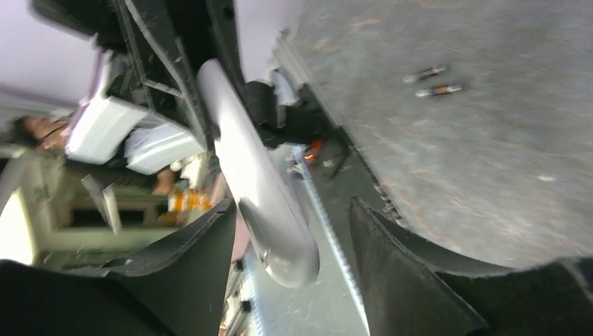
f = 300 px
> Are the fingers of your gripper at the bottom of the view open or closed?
Open, with a gap between them
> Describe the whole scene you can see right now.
Your black gripper fingers are at the bottom of the view, near a long white object with rounded ends that hangs down from dark mechanical parts above. Two small cylinders that look like batteries lie on a grey surface to the right. The left side is a blurry background with white boxy shapes and some orange and yellow items.
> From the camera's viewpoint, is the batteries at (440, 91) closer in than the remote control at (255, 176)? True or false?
False.
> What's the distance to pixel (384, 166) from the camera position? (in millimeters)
359 millimetres.
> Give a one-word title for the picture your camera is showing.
Robotics
